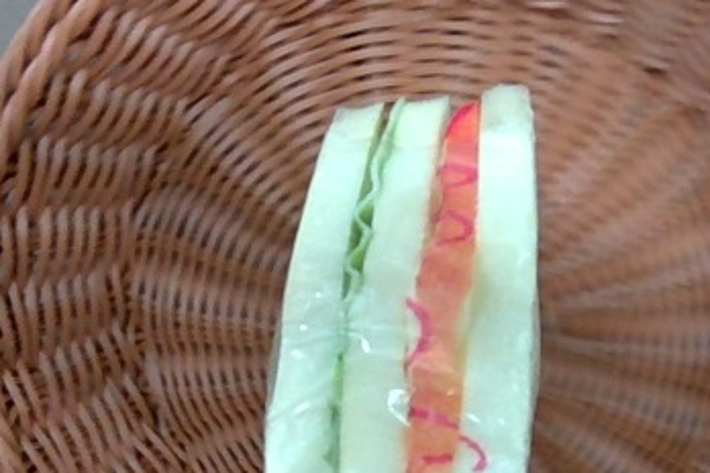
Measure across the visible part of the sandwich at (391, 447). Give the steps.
Physical span ~ 4.7 cm
Edges: (266, 447), (529, 447)
Span in pixels = 529 - 266 = 263 px
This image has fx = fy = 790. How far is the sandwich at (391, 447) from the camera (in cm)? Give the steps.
Depth = focal length * physical span / span in pixels = 790 * 4.7 / 263 = 14.1 cm
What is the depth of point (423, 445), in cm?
13.7
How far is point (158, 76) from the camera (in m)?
0.24
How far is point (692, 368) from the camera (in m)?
0.27
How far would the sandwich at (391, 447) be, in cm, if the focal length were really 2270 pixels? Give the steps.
Depth = focal length * physical span / span in pixels = 2270 * 4.7 / 263 = 40.6 cm
